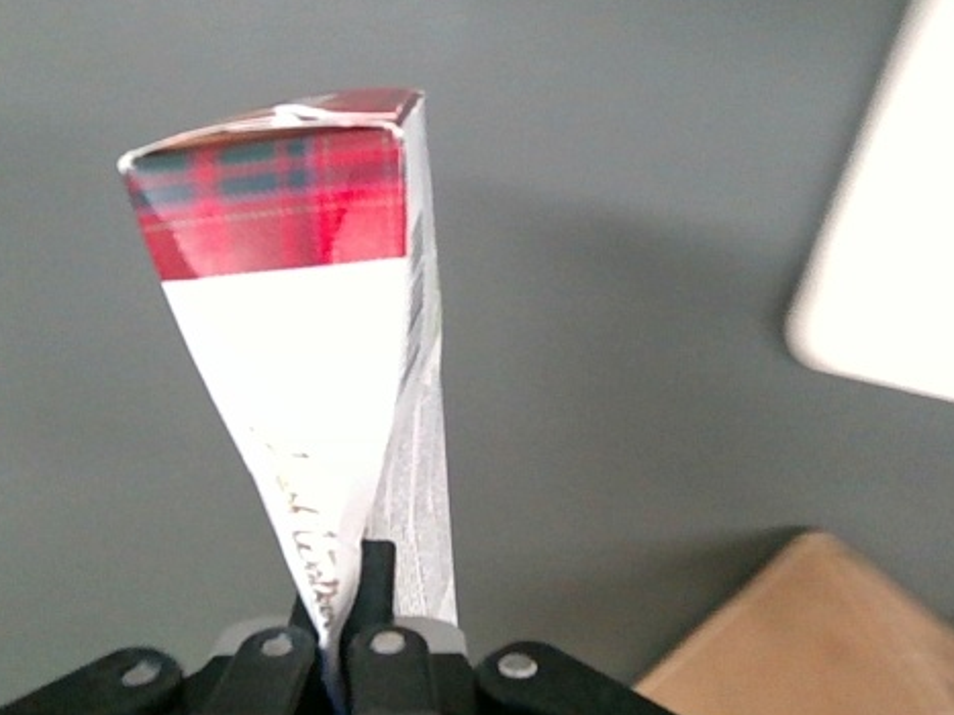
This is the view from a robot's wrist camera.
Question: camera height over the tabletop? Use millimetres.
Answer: 519 mm

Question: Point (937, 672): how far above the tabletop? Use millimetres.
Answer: 112 mm

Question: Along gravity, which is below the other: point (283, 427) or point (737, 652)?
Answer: point (737, 652)

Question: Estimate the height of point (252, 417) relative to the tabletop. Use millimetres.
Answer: 408 mm

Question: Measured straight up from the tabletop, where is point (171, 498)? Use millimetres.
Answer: 0 mm

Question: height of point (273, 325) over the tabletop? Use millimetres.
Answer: 404 mm

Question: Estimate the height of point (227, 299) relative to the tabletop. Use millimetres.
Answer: 405 mm

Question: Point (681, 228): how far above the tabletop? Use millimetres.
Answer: 0 mm

